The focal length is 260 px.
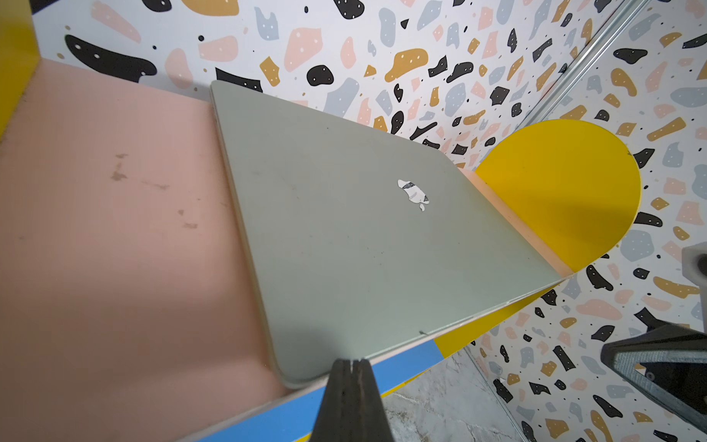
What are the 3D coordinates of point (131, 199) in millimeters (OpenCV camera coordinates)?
(-94, -8, 109)

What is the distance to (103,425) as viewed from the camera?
0.065m

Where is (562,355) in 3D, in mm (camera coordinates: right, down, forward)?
(502, 303, 614)

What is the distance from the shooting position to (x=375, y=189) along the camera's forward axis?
0.193m

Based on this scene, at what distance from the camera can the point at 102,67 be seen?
0.228 m

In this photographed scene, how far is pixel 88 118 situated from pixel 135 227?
0.237 feet

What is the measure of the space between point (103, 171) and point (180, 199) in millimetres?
31

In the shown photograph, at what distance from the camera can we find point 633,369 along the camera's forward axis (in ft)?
0.643

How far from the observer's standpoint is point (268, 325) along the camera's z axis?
9.2 cm

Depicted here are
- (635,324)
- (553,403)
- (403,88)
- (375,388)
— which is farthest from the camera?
(553,403)

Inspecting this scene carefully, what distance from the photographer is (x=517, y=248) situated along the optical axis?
9.94 inches

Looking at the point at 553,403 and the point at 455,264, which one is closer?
the point at 455,264

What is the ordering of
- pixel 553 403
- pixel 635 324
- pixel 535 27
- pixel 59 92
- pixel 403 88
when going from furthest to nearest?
pixel 553 403
pixel 635 324
pixel 535 27
pixel 403 88
pixel 59 92

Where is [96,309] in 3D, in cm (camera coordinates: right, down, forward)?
(-8.1, 2.6, 8.0)

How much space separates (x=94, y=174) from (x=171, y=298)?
0.066 metres

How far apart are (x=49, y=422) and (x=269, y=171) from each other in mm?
115

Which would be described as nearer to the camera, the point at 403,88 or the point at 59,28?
the point at 59,28

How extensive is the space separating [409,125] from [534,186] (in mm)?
222

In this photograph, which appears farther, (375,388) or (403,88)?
(403,88)

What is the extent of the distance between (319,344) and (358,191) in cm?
10.5

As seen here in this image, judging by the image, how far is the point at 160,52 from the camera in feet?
0.786

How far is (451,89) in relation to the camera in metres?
0.461

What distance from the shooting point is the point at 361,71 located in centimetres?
36.4
